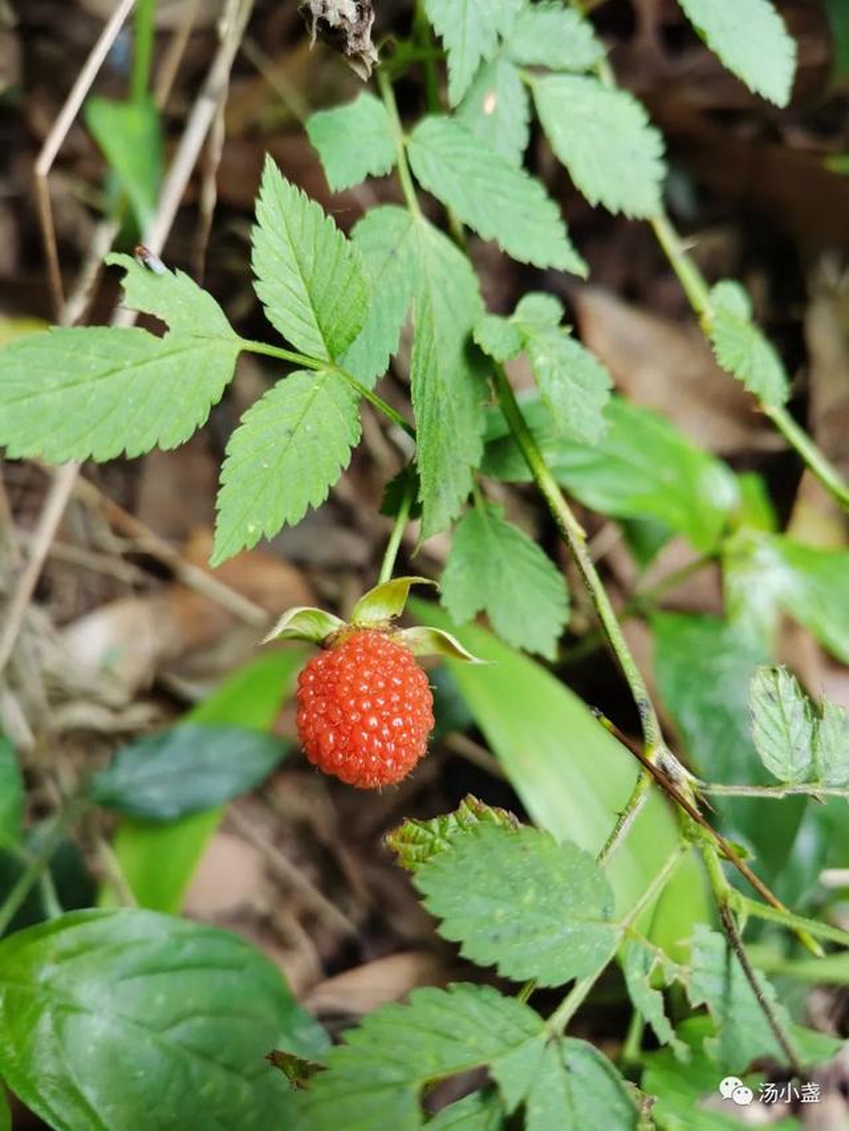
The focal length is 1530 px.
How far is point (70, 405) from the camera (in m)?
0.177
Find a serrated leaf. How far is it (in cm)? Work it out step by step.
Pixel: (446, 377)
Opposite edges: (435, 228), (446, 525)
Size in pixels = sqrt((446 - 435)**2 + (525 - 228)**2) = 297 px
Actual size ~ 3.9 cm
Depth = focal length * actual size / size in pixels = 1530 * 3.9 / 297 = 20.1 cm
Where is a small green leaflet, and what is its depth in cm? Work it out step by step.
Pixel: (305, 269)
Opposite edges: (265, 161), (337, 357)
Size in pixels = sqrt((337 - 265)**2 + (357 - 161)**2) = 209 px
Actual size ~ 2.5 cm
Depth = focal length * actual size / size in pixels = 1530 * 2.5 / 209 = 18.3 cm
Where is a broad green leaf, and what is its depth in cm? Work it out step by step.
Pixel: (572, 772)
Opposite edges: (415, 599), (691, 923)
Size in pixels = sqrt((691 - 415)**2 + (923 - 599)**2) = 426 px
Actual size ~ 7.1 cm
Depth = focal length * actual size / size in pixels = 1530 * 7.1 / 426 = 25.5 cm
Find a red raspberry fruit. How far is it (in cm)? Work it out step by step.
Pixel: (365, 710)
Opposite edges: (360, 629), (369, 788)
Size in pixels = sqrt((369 - 360)**2 + (788 - 629)**2) = 159 px
Actual size ~ 1.9 cm
Depth = focal length * actual size / size in pixels = 1530 * 1.9 / 159 = 18.3 cm
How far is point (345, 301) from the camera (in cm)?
18.6
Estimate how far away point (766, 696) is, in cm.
18.5
